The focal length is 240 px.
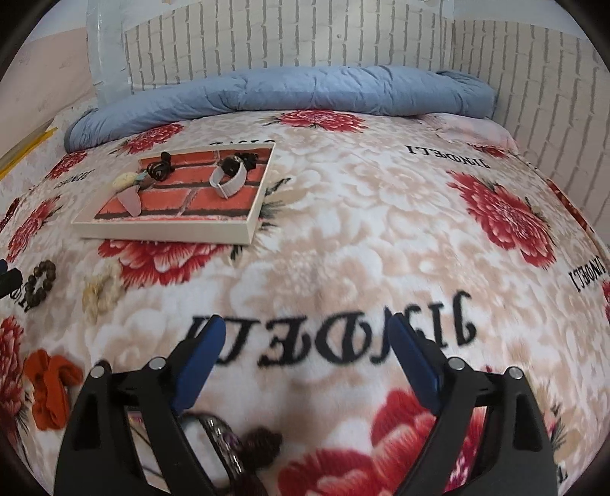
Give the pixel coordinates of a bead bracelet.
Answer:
[40, 282]

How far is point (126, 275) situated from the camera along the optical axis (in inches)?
8.75

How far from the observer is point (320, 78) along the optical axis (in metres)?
0.679

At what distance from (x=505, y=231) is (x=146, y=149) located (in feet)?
2.883

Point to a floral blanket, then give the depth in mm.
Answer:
[381, 213], 300 mm

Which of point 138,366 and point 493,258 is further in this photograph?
point 493,258

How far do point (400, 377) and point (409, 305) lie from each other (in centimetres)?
7.2

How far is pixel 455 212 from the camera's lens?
1.025 ft

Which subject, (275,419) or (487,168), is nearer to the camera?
(275,419)

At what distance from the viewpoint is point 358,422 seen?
0.433ft

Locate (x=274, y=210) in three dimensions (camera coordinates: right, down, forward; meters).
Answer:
(-0.042, -0.053, 0.312)

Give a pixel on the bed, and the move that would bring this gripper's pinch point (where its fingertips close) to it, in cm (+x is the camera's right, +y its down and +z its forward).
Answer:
[343,229], offset (4.4, -6.2, 15.0)

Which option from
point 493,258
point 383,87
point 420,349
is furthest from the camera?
point 383,87

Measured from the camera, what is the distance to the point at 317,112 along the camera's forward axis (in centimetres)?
69.8

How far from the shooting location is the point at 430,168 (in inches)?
16.49

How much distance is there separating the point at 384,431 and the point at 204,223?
0.260 meters

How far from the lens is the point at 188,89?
2.147 ft

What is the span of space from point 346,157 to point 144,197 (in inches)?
14.85

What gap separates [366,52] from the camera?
2.792ft

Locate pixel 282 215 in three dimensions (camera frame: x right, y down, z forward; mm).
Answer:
(-30, -46, 304)

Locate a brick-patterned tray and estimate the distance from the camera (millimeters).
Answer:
[167, 231], 248 millimeters
